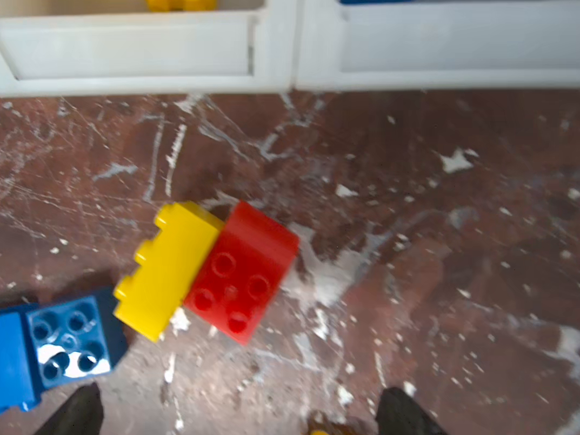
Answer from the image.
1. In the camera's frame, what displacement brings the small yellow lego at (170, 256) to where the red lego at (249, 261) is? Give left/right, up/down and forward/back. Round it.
Right: 3 centimeters, down: 0 centimeters and forward: 1 centimeter
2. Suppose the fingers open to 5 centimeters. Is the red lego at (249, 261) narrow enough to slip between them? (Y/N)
Y
